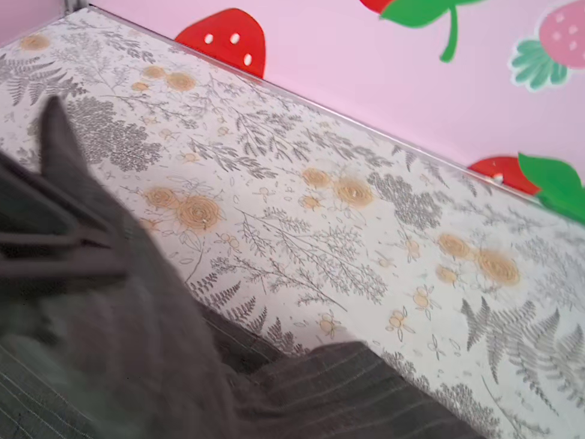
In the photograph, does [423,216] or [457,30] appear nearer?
[423,216]

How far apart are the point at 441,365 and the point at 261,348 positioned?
142 millimetres

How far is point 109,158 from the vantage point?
0.396 meters

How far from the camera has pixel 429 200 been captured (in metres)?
0.476

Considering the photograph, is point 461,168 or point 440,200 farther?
point 461,168

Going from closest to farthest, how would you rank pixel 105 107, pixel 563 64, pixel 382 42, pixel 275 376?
pixel 275 376
pixel 105 107
pixel 563 64
pixel 382 42

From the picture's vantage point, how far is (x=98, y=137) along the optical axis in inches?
16.23

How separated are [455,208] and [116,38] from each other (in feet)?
1.583

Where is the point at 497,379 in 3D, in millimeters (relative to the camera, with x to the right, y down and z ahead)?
(151, 118, 354)

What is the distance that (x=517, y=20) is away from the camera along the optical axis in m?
0.475

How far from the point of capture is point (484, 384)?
0.347m

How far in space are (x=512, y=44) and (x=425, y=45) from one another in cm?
8.0

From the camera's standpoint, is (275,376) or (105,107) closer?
(275,376)

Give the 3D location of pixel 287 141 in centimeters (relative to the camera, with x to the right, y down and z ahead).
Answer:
(-1.1, -8.4, 48.6)

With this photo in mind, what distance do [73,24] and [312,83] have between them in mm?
355

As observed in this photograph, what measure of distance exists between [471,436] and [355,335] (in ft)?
0.309

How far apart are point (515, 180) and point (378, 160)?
0.562ft

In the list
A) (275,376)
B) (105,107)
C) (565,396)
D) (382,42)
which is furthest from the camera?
(382,42)

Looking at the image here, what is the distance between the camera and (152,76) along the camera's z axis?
50.8 cm

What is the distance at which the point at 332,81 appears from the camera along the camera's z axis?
0.574 meters

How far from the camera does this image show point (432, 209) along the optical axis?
0.469 m

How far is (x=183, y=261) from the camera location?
13.40 inches

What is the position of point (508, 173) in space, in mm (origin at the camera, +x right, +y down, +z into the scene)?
(243, -49, 557)
